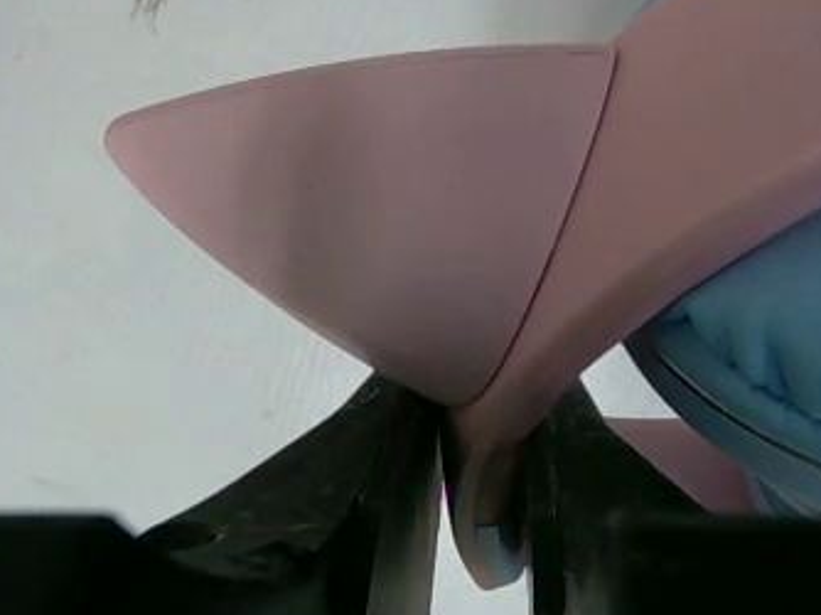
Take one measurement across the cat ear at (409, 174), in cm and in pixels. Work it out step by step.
Actual size ≈ 4.0 cm
Edges: (213, 91), (557, 238)
Size in pixels = √((557 - 213)² + (238 - 91)²) = 374 px
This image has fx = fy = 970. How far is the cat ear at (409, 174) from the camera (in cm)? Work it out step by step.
Depth = focal length · actual size / size in pixels = 970 · 4.0 / 374 = 10.4 cm
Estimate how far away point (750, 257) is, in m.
0.091
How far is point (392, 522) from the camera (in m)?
0.090
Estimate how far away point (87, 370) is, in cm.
31.9
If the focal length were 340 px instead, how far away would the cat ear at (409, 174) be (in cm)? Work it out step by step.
Depth = focal length · actual size / size in pixels = 340 · 4.0 / 374 = 3.6 cm
